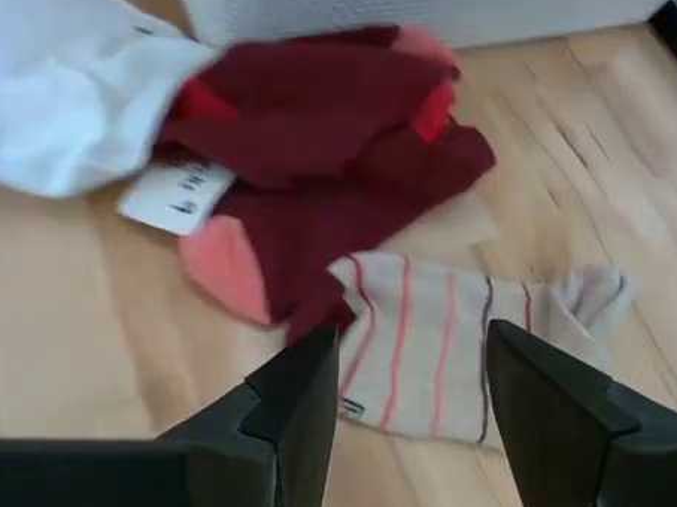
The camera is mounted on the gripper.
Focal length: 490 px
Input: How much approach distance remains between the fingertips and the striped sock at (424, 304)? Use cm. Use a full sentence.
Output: The fingertips would come level with the striped sock at (424, 304) after a forward move of 8.6 cm.
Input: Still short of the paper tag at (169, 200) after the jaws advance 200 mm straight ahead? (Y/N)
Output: N
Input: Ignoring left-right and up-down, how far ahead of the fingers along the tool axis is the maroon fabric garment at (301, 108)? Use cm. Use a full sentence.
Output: The approach depth from the fingertips to the maroon fabric garment at (301, 108) is about 12.0 cm.
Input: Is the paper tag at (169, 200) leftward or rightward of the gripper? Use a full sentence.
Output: To bring the tool in line with the paper tag at (169, 200), nudge it left.
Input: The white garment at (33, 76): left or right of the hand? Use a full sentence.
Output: To center on the white garment at (33, 76), the arm must translate left.
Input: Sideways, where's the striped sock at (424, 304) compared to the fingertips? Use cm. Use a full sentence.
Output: Relative to the jaws, the side-to-side position of the striped sock at (424, 304) is 1.5 cm right.
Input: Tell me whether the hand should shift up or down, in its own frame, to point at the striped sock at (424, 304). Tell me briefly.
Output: It's down in the gripper's frame.
